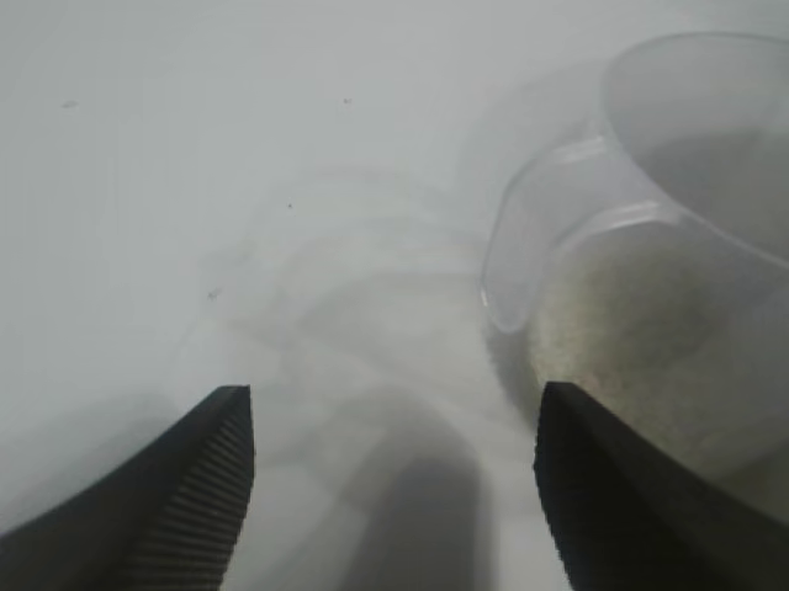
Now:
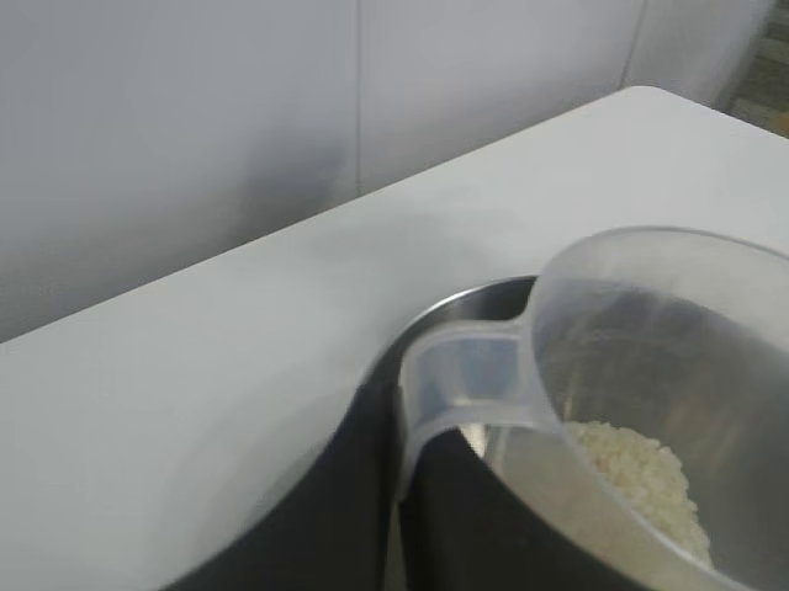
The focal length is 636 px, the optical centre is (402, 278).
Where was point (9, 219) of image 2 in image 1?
out of view
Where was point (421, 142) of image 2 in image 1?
out of view
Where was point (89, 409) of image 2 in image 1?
[344, 22]
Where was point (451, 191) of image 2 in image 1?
out of view
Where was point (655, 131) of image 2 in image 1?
out of view
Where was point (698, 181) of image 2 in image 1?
out of view
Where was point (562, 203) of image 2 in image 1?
out of view
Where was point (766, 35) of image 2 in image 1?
out of view
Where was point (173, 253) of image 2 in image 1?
out of view
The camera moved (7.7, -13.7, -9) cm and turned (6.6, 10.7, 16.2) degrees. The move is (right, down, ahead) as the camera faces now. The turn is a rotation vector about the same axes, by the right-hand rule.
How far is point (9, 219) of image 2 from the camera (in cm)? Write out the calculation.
Match in image 1: out of view, so can't triangulate
Estimated depth ≈ 44.2 cm
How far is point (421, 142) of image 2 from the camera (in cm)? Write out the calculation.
Match in image 1: out of view, so can't triangulate
Estimated depth ≈ 67.7 cm
